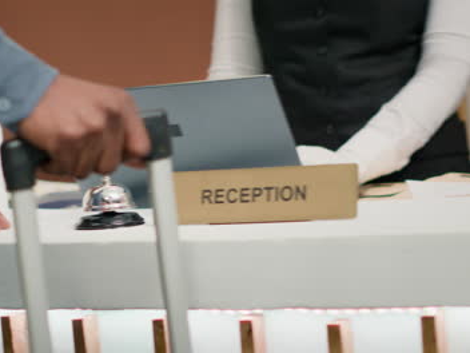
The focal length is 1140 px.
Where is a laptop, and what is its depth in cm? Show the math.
Pixel: (214, 129)
Edge pixels: (80, 182), (283, 112)
Apparent span = √((283 − 80)² + (182 − 112)²) = 215 px
Physical span ≈ 32.9 cm
Distance from the camera = focal length × physical span ÷ apparent span = 1140 × 32.9 ÷ 215 = 174.4 cm
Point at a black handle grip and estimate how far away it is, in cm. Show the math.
Pixel: (35, 157)
Edge pixels: (3, 167), (168, 131)
Apparent span = √((168 − 3)² + (167 − 131)²) = 169 px
Physical span ≈ 18.1 cm
Distance from the camera = focal length × physical span ÷ apparent span = 1140 × 18.1 ÷ 169 = 122.1 cm
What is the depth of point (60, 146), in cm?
117.2
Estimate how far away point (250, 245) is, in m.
1.59
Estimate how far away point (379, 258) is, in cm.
155.1
